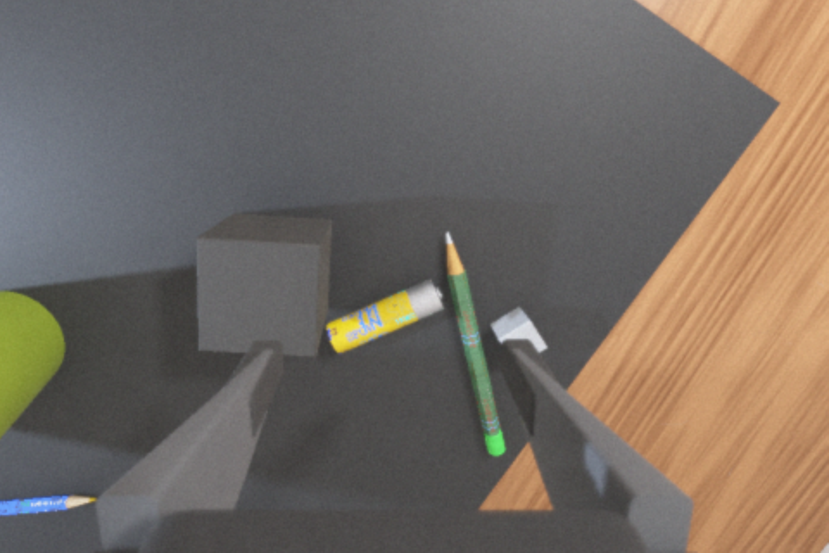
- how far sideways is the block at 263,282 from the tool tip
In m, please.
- Left by 0.058 metres.
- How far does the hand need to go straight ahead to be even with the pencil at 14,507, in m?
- 0.096 metres.
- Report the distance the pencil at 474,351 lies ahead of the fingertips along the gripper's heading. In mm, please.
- 102 millimetres.
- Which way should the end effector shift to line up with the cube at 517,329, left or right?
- Right.
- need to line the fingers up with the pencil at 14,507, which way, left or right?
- Left.
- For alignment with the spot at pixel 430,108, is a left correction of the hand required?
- No.
